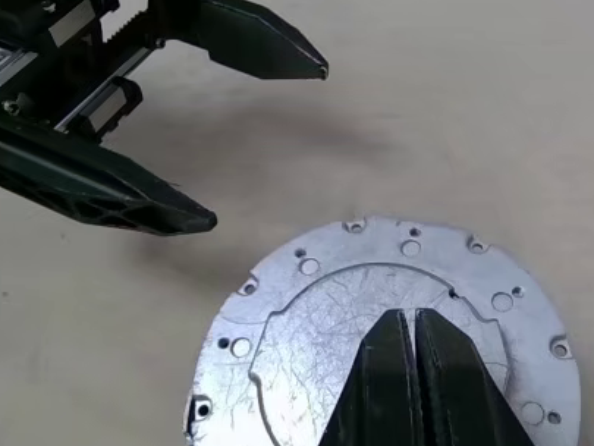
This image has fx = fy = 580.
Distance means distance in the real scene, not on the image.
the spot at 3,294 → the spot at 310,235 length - 5.7 inches
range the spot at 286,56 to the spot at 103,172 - 3.1 inches
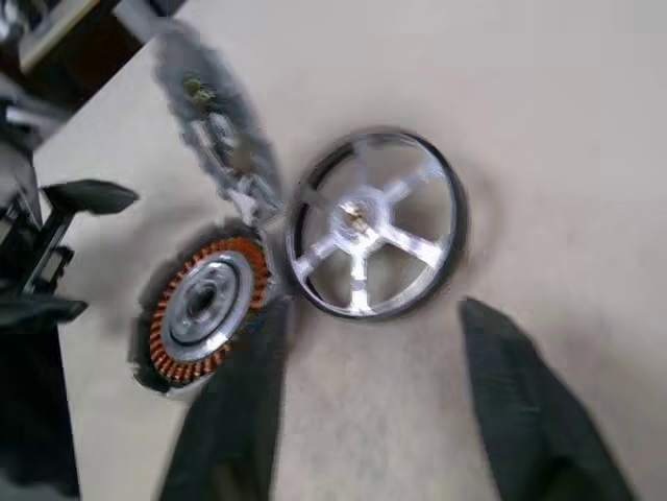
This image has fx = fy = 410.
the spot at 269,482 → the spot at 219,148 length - 5.7 inches
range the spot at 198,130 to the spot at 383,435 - 5.8 inches
